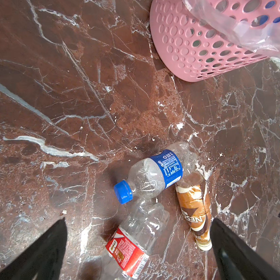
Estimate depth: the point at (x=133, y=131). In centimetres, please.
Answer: approximately 29.3 cm
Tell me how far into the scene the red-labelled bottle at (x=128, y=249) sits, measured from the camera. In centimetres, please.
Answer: approximately 21.9 cm
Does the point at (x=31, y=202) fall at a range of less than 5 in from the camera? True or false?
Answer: false
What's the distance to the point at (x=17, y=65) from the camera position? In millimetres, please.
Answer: approximately 211 mm
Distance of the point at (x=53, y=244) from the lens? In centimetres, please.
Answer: approximately 8.0 cm
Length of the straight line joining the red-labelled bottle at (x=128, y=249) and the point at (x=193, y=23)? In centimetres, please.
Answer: approximately 31.9 cm
